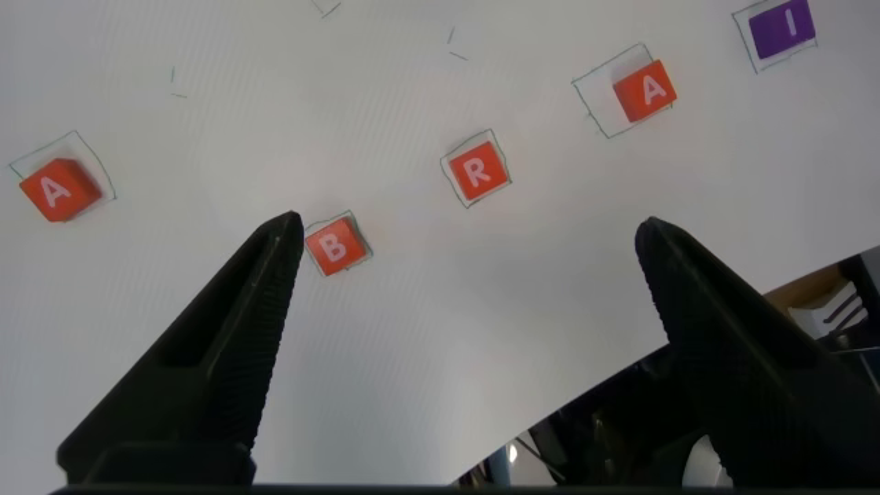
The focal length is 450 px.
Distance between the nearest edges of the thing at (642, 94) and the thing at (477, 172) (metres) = 0.093
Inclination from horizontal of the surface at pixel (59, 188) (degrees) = 2
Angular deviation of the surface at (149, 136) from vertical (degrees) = 90
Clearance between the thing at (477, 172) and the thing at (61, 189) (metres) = 0.228
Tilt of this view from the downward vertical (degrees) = 9
